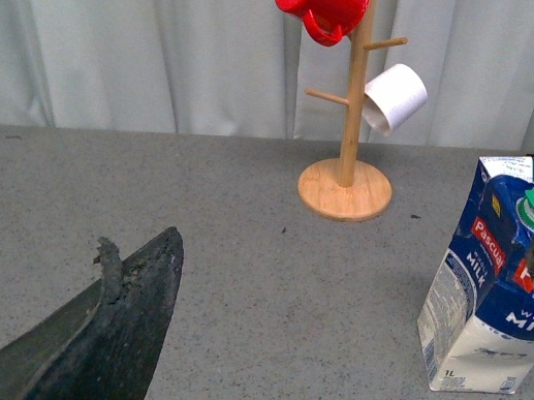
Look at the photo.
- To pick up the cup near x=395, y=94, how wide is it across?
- 8.6 centimeters.
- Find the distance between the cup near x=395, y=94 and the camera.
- 49.3 centimeters.
